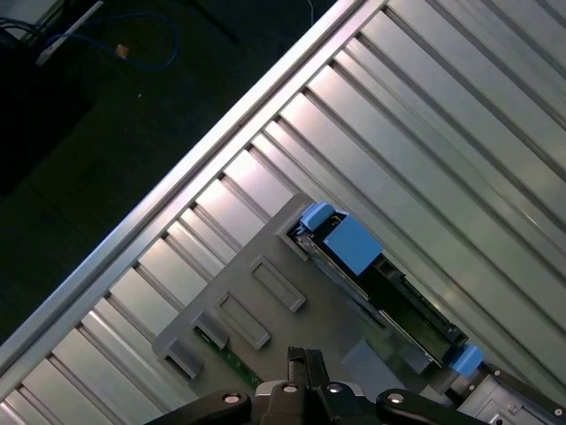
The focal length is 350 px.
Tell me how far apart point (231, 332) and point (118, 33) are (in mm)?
1235

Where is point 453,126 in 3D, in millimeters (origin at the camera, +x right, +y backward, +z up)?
(170, -347, 91)

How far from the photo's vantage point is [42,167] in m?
1.157

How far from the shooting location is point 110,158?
3.823 ft

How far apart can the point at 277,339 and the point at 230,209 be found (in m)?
0.131

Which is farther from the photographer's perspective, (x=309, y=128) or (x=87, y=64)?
(x=87, y=64)

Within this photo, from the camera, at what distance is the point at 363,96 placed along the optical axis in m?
0.348

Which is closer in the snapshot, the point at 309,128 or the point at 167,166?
the point at 309,128

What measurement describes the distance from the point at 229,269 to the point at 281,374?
10.9 cm

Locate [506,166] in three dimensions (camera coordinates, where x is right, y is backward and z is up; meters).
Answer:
(0.223, -0.346, 0.050)

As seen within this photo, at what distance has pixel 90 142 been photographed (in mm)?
1165

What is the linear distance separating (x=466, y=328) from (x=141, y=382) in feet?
1.044

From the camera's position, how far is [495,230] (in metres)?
0.344

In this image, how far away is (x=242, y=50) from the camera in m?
1.184

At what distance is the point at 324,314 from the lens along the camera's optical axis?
329mm

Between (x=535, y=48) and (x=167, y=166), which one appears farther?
(x=167, y=166)

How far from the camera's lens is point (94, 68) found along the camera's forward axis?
3.844 ft

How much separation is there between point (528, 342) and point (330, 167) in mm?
260

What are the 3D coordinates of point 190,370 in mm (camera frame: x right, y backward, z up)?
(-81, -305, -135)

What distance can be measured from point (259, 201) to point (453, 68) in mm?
236

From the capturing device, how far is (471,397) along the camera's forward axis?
12.97 inches
